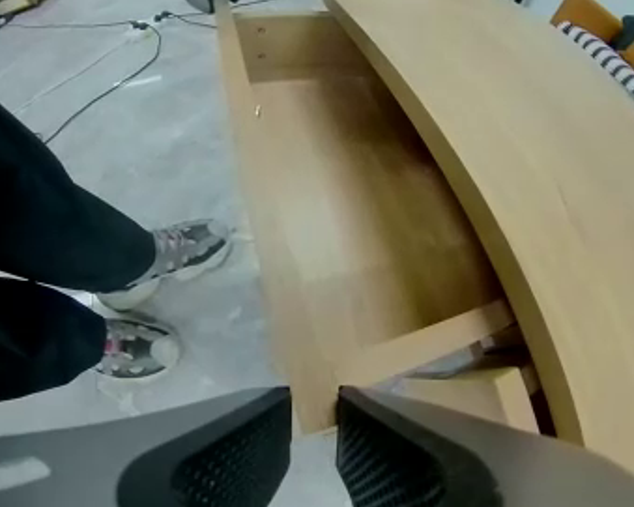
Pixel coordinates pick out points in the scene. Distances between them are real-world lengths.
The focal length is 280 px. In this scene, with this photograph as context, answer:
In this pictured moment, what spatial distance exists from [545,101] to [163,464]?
0.993 ft

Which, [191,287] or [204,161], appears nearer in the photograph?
[191,287]

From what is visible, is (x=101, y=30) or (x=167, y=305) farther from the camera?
(x=101, y=30)

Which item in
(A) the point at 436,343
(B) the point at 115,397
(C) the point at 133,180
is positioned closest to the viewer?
(A) the point at 436,343

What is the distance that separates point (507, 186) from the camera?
0.124 meters

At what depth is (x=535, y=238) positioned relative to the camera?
11.2 cm

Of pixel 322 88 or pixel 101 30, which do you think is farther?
pixel 101 30

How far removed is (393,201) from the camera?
0.715ft

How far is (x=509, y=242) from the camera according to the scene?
10.9 centimetres

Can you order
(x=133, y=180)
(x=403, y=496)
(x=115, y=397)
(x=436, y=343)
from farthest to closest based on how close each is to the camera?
(x=133, y=180), (x=115, y=397), (x=436, y=343), (x=403, y=496)

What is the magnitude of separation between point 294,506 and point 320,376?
481 mm

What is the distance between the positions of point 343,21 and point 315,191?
0.148 metres

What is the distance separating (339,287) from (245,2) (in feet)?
5.157

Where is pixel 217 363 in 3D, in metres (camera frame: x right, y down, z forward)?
(-0.179, 0.200, 0.478)

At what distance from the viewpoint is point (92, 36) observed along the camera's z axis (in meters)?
0.896

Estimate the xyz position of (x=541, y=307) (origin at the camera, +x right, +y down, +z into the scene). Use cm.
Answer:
(9.3, 2.3, 9.9)

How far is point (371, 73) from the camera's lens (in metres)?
0.294

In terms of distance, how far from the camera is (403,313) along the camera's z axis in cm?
18.0

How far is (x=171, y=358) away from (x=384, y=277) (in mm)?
423

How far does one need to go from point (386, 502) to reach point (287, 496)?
0.477 m

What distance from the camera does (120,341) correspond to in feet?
1.340

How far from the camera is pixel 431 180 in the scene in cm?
23.0

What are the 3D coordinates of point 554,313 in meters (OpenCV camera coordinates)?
(0.101, 0.026, 0.098)
